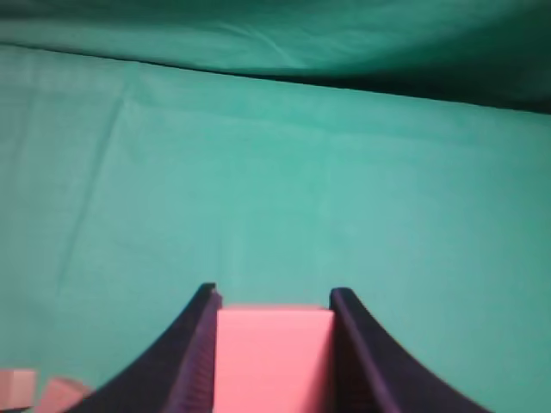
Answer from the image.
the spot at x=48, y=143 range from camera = 0.458 metres
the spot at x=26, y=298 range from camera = 0.389 metres
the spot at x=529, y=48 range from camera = 0.381 metres
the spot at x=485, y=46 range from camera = 0.389 metres
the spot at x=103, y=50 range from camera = 0.493 metres
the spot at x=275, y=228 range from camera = 0.397 metres
